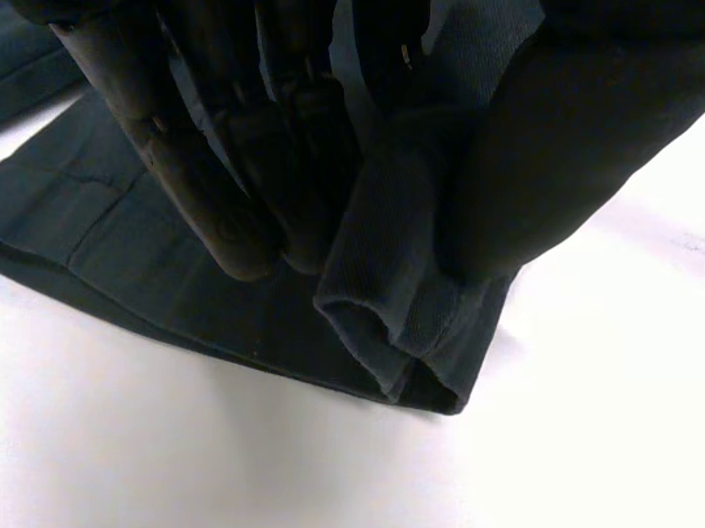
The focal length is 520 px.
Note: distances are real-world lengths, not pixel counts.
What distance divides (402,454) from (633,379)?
0.085m

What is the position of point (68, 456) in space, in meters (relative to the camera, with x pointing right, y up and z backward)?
(-0.109, -0.074, -0.198)

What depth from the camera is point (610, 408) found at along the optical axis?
17.1cm

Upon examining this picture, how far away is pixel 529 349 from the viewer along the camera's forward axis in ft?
0.603

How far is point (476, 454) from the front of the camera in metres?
0.173

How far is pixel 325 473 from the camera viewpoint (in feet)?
0.588

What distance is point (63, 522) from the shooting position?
0.612 feet

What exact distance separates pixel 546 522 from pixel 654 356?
0.228 ft

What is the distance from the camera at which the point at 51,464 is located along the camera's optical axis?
0.197 metres

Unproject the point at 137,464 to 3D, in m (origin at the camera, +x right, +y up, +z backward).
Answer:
(-0.080, -0.075, -0.192)

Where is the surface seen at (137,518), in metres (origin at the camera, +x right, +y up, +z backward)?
(-0.077, -0.092, -0.183)

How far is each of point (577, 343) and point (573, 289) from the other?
0.070ft

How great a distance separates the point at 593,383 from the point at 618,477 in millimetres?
31

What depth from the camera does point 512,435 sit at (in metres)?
0.173

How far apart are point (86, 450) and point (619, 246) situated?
8.71 inches

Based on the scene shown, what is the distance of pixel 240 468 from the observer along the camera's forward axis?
18.6 cm

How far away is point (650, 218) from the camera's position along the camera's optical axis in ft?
0.656

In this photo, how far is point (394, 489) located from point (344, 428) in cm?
2.8
